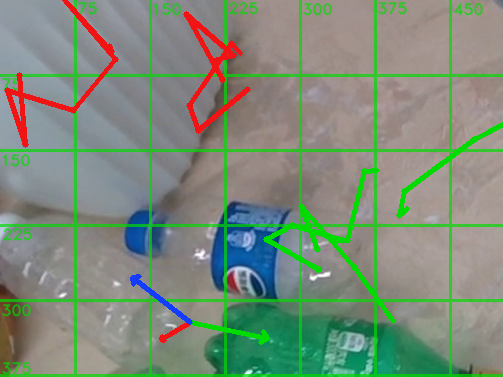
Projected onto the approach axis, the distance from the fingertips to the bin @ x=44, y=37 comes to 0.185 m.
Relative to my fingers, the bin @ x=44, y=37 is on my left.
